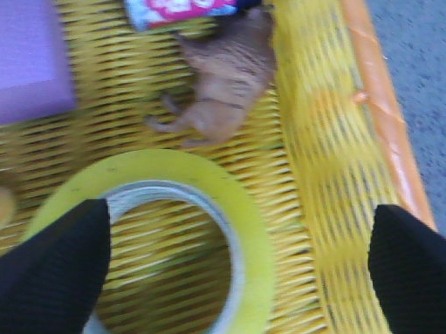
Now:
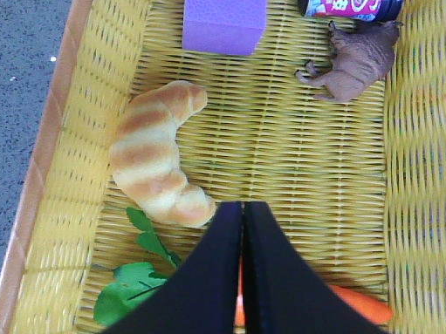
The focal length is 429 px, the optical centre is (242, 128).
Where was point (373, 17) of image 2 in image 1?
[232, 9]
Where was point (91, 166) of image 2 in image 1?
out of view
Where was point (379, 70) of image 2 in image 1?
[258, 82]
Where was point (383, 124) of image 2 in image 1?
[286, 149]
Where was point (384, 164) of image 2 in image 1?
[300, 206]
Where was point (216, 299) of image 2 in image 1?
on the gripper
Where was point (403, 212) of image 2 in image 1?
[341, 276]
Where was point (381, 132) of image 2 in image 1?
[287, 161]
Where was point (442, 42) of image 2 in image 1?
[328, 20]
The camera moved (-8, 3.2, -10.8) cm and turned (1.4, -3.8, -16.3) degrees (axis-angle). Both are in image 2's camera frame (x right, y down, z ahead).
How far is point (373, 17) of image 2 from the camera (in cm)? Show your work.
Same point in image 1: (232, 9)
Lens distortion: small
With the camera's turn undone = (232, 9) rotated by (-1.4, 3.8, 16.3) degrees = (292, 26)
Shift in x = 292 - 373 = -81 px
Pixels from centre = 292 - 242 = 50 px
Depth = (focal length × move right - pixels from centre × move ahead) / shift = (429 × (-8) - 50 × (-10.8)) / (-81) = (-3432 - (-540)) / (-81) = -2892 / (-81) = 35.7 cm
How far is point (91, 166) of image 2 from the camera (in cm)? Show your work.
Same point in image 1: out of view, so can't triangulate
Depth ≈ 30.4 cm
